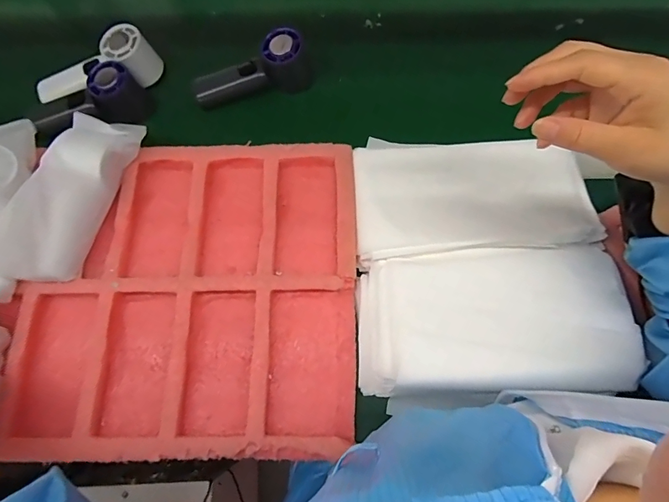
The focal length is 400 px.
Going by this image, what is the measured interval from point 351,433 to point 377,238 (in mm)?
195

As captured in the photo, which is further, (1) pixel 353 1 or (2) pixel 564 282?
(1) pixel 353 1

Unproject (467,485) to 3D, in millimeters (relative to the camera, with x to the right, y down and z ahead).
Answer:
(70, 124, 212)

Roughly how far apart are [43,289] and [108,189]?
12.2 centimetres

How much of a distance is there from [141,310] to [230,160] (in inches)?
7.52

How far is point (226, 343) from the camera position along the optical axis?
416mm

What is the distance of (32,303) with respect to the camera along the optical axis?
413 millimetres

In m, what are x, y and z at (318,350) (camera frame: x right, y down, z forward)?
(-0.016, 0.102, 0.410)

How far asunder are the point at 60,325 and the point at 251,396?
0.217 metres

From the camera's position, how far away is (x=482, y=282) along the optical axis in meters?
0.402

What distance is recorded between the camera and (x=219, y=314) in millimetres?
421

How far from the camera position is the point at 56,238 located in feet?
1.325

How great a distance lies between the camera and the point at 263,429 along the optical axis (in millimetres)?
373

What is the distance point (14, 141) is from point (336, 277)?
1.228 ft

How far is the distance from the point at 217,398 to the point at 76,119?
1.101ft

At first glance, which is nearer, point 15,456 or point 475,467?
point 475,467

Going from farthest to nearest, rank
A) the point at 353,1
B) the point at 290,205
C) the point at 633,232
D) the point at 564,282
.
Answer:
the point at 353,1 → the point at 290,205 → the point at 564,282 → the point at 633,232

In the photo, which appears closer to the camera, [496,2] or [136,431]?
[136,431]

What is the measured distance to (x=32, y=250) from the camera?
0.391 meters

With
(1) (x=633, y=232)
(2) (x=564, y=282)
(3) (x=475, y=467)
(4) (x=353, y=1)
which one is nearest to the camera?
(3) (x=475, y=467)

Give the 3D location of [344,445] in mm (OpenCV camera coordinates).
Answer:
(9, 180, 371)

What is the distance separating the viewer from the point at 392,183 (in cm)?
43.5

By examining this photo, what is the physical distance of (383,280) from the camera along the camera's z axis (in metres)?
0.413
